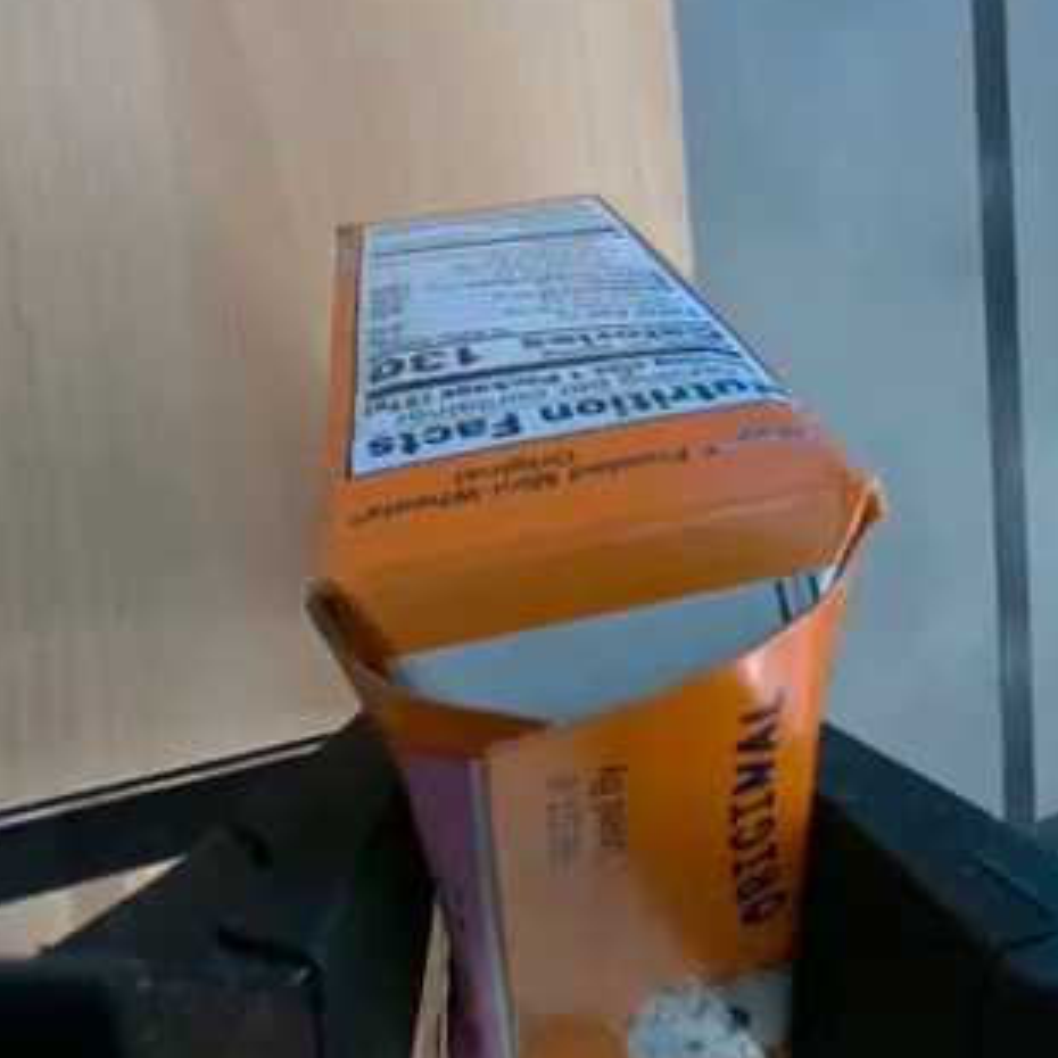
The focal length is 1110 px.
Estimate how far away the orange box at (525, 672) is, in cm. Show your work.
Actual size ≈ 3.2 cm
Endpoints: (338, 658), (825, 695)
Size in pixels = √((825 − 338)² + (695 − 658)²) = 488 px
Depth = focal length × actual size ÷ size in pixels = 1110 × 3.2 ÷ 488 = 7.3 cm
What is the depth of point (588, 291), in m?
0.106
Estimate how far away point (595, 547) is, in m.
0.068
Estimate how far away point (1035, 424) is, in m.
1.771
